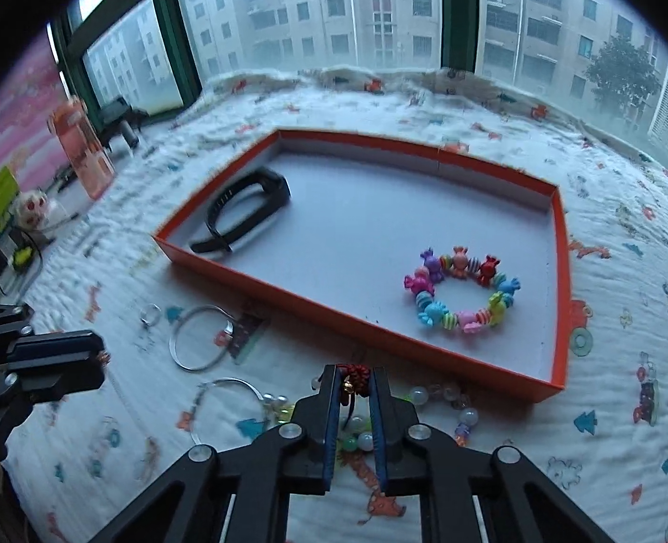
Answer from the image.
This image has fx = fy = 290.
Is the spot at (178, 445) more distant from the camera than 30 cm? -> no
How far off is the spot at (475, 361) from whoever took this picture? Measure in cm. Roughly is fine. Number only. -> 12
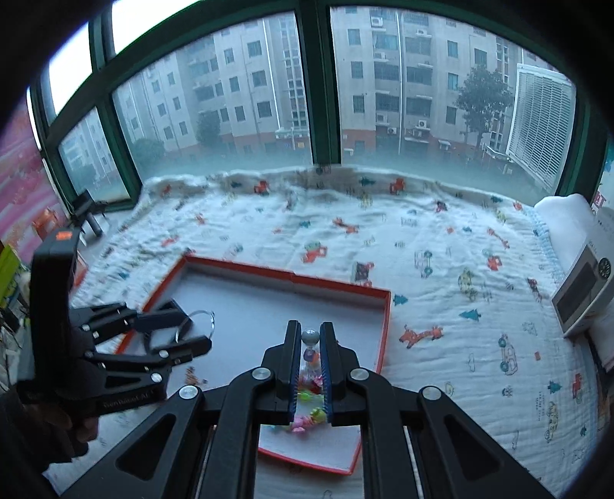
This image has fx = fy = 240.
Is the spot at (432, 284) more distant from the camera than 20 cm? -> yes
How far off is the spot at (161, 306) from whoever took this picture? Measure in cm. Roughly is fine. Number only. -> 27
